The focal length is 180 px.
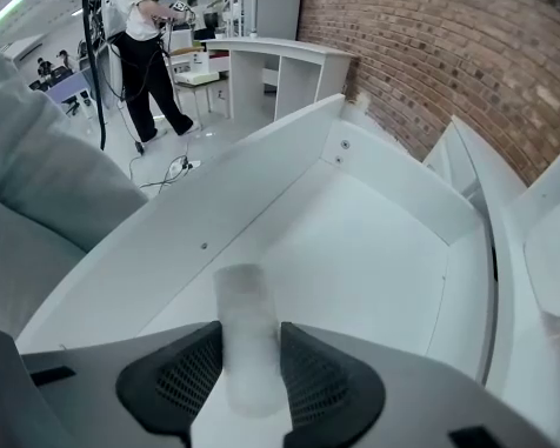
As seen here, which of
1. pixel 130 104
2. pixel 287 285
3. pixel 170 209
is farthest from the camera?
pixel 130 104

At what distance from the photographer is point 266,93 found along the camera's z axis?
6.953 ft

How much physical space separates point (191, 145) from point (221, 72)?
736 millimetres

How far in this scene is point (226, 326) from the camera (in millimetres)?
94

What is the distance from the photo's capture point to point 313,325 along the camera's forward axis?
0.557 feet

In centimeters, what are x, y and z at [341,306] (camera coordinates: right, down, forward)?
(7.1, 9.0, 18.5)

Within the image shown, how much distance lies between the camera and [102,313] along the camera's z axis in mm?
82

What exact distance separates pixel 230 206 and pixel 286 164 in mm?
96

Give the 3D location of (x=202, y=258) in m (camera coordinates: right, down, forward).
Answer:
(-0.079, 0.035, 0.170)

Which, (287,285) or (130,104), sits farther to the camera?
(130,104)

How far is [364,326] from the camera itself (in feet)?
0.577

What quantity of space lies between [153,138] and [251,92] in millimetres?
1048

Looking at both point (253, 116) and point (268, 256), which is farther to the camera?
point (253, 116)

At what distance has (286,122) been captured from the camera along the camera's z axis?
169mm

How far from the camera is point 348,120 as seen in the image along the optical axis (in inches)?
58.30

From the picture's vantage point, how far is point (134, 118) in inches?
41.54

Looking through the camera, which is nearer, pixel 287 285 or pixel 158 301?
pixel 158 301

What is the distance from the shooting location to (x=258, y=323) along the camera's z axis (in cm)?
9.6

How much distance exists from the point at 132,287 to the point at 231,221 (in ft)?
0.369

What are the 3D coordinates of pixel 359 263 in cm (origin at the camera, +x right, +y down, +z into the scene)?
(10.2, 4.9, 21.8)

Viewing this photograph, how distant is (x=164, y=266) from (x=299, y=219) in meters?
0.173

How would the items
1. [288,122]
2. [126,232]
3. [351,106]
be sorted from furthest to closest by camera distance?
[351,106] > [288,122] > [126,232]

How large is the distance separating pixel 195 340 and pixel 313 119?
249mm
